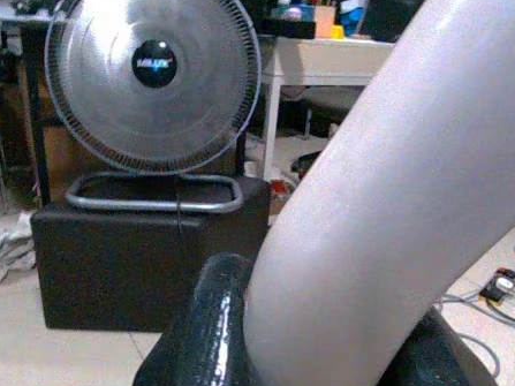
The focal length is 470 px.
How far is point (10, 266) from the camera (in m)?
1.187
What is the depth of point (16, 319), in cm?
104.3
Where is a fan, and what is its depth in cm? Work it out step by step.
Position in the image: (152, 66)
Opposite edges: (48, 81), (259, 86)
Size in the image = √((259 − 48)² + (86 − 81)²) = 211 px
Physical size ≈ 41.4 cm
Depth = focal length × physical size / size in the image = 470 × 41.4 / 211 = 92.2 cm
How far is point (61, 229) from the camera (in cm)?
93.3
